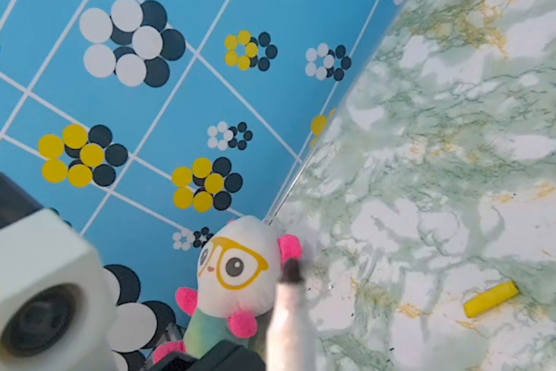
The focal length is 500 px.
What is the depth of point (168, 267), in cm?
69.2
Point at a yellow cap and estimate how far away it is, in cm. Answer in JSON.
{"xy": [491, 298], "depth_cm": 37.1}
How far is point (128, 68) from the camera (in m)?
0.576
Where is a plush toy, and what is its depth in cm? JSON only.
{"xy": [234, 276], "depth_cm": 52.5}
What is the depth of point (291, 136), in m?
0.695
